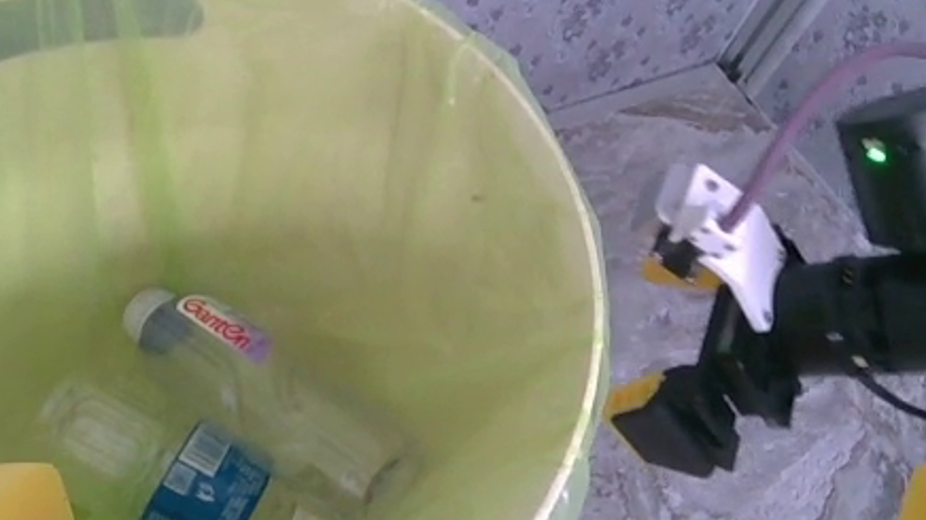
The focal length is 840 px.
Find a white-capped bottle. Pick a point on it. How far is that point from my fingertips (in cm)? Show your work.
Where the fingertips would meet: at (482, 512), depth ~ 9.3 cm
White-capped bottle: at (330, 446), depth ~ 40.6 cm
Forward = object depth - fingertip depth = 40.6 - 9.3 = 31.3 cm
Right of the fingertips ~ -7.0 cm
Down from the fingertips ~ 8.6 cm
Straight-line distance = sqrt(forward**2 + right**2 + down**2) = sqrt(31.3**2 + (-7.0)**2 + 8.6**2) = 33.2 cm
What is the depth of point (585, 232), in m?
0.267
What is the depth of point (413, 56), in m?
0.314
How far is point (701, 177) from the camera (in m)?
0.395
